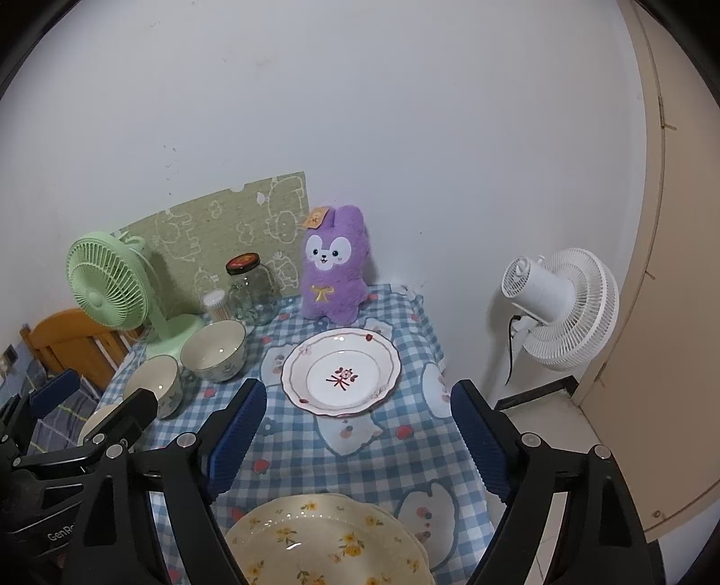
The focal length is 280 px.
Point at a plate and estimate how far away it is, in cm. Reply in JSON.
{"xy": [338, 372], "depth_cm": 43.0}
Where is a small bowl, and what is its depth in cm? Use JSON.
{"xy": [213, 354], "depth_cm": 45.5}
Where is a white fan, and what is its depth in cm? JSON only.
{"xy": [566, 293], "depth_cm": 46.6}
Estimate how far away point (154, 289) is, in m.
0.582
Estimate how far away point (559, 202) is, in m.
0.556
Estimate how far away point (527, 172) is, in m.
0.512
